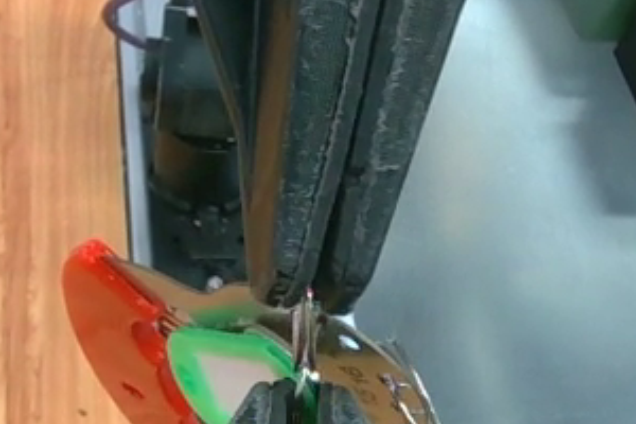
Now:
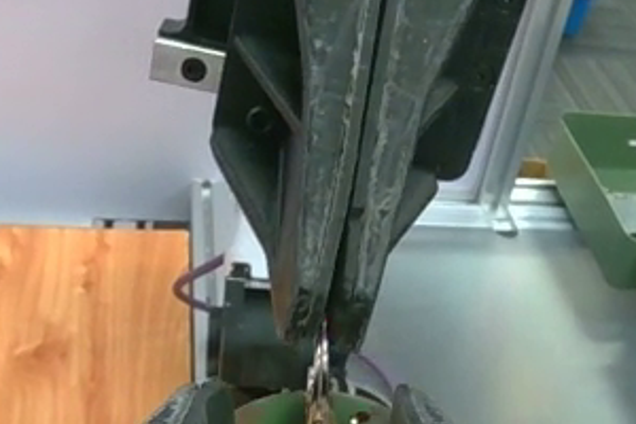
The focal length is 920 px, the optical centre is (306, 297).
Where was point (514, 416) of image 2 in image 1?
[475, 175]
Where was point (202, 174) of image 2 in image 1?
out of view
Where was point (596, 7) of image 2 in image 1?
out of view
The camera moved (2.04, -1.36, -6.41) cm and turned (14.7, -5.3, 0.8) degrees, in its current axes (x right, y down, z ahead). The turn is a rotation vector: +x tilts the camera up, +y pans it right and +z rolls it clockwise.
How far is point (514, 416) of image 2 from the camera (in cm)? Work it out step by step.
In image 1: (475, 175)
Lens distortion: small
With the camera's turn undone = (475, 175) rotated by (-14.7, 5.3, -0.8) degrees = (565, 409)
Parallax in x = 565 − 514 = 51 px
Pixels from centre = 565 − 306 = 259 px
Depth = (focal length × move right − pixels from centre × move ahead) ÷ parallax = (920 × 2.04 − 259 × (-6.41)) ÷ 51 = (1876.8 − (-1660.19)) ÷ 51 = 3536.99 ÷ 51 = 69.4 cm
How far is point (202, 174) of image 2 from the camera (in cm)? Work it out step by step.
In image 1: out of view, so can't triangulate
Depth by eye ≈ 88.4 cm
